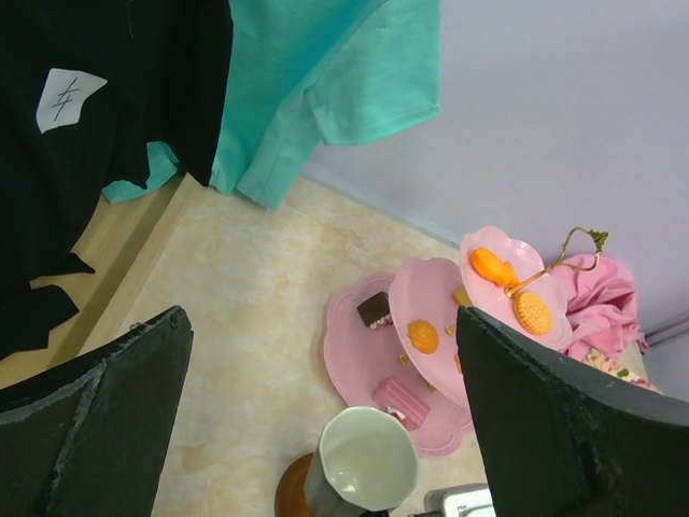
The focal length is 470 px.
far object the point at x=25, y=128 vs the point at x=408, y=363: The point at x=408, y=363.
depth at the point at x=32, y=56: 27.2 centimeters.
the point at x=682, y=27/the point at x=518, y=149 closer to camera: The point at x=682, y=27.
farther of the point at x=537, y=89 and the point at x=390, y=47: The point at x=537, y=89.
the point at x=25, y=128 / the point at x=537, y=89 distance: 60.3 centimeters.
